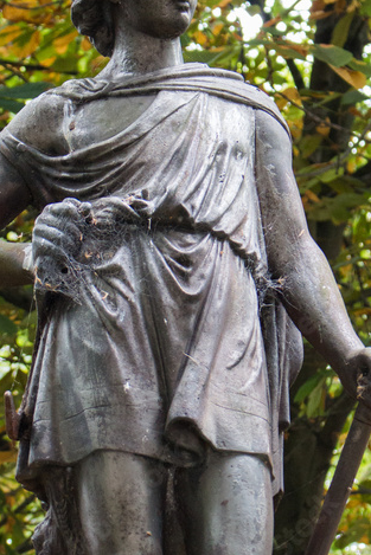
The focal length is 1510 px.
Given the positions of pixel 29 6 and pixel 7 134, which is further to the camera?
pixel 29 6

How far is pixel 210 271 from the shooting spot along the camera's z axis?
3685mm

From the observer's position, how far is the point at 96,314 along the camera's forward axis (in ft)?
11.9

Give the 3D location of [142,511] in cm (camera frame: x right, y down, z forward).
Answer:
(-10, 54, 347)

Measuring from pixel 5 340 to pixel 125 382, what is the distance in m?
4.22

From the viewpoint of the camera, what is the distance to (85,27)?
4.25 metres

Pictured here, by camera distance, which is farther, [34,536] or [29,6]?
[29,6]

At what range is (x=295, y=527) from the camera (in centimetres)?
766

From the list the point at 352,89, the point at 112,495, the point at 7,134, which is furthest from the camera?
the point at 352,89

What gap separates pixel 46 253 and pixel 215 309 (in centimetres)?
43

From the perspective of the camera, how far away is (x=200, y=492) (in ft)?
11.5

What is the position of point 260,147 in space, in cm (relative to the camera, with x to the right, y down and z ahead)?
(20, -35, 406)

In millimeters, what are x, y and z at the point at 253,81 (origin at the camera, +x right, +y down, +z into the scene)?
(398, -1159, 9007)

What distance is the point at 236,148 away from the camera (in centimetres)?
397

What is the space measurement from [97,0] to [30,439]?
127 centimetres

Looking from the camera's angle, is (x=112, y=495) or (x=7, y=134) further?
(x=7, y=134)

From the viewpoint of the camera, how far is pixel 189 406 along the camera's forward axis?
136 inches

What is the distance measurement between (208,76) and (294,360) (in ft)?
2.67

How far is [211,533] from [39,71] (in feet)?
18.9

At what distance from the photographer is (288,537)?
24.7 feet

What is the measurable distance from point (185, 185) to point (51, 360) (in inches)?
21.8

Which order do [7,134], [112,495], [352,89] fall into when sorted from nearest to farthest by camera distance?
1. [112,495]
2. [7,134]
3. [352,89]

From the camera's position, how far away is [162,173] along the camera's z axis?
3.83 m
